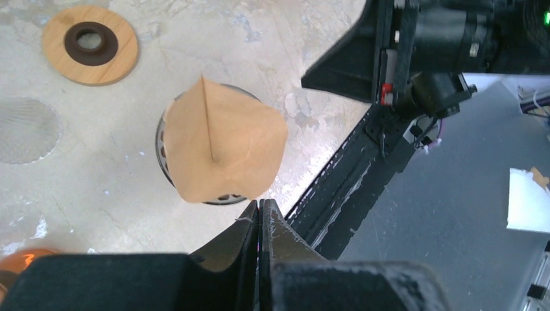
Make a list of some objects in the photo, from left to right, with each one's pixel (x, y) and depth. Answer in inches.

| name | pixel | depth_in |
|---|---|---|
| round metal perforated plate | [30, 129] | 14.7 |
| round wooden lid | [116, 55] | 16.1 |
| brown paper filter | [219, 140] | 8.6 |
| white paper sheet | [529, 203] | 23.2 |

